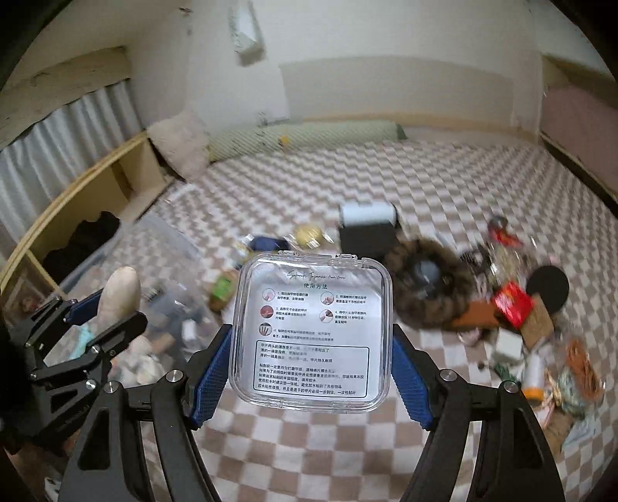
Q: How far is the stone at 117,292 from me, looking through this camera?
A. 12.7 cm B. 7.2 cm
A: A. 12.7 cm
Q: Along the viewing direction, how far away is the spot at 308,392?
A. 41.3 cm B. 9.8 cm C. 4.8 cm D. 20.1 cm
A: B. 9.8 cm
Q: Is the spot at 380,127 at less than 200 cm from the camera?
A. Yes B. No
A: A. Yes
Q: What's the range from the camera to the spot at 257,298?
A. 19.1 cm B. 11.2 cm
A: B. 11.2 cm
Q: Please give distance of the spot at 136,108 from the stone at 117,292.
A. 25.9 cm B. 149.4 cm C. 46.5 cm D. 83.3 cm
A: B. 149.4 cm
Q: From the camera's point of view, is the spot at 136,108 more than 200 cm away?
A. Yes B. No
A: B. No
